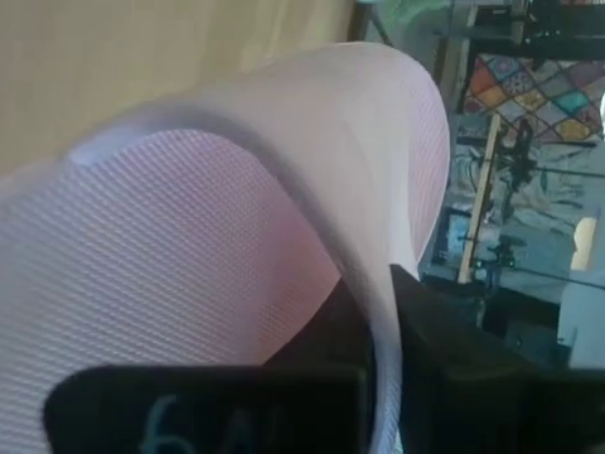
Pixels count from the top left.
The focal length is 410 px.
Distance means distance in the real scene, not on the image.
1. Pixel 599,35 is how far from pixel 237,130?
439 cm
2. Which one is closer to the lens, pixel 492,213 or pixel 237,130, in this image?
Pixel 237,130
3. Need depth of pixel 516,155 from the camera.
332 cm
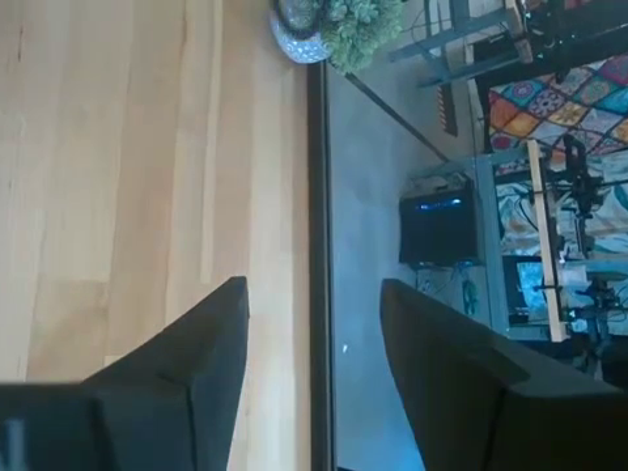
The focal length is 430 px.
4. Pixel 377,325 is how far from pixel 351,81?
151 cm
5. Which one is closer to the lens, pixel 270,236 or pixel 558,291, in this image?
Pixel 270,236
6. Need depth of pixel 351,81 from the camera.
266 cm
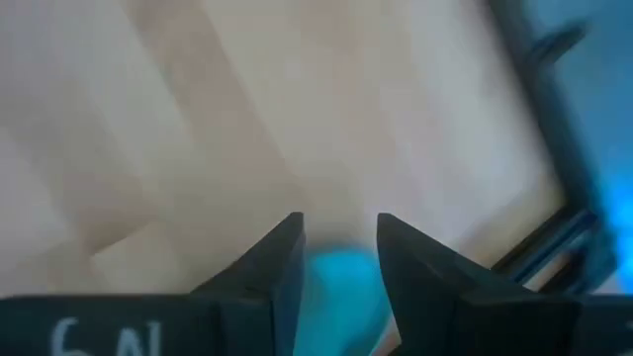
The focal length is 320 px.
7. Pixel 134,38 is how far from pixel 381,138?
19 cm
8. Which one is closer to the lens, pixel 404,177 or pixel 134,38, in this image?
Pixel 134,38
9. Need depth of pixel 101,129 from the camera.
21 cm
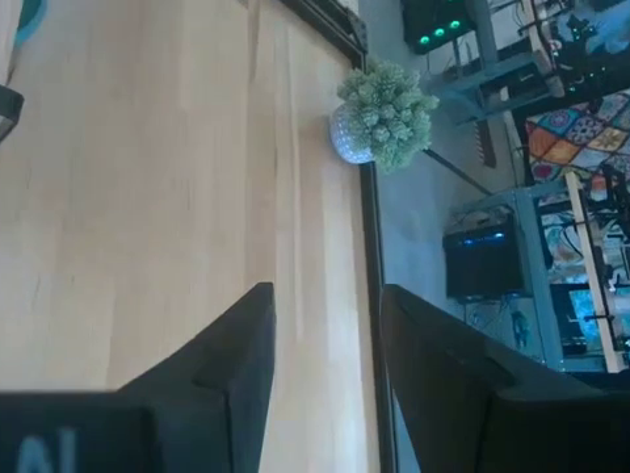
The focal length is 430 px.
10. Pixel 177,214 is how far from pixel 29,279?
14 cm
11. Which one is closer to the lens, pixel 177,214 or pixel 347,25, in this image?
Pixel 177,214
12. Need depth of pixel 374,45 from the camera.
286 cm
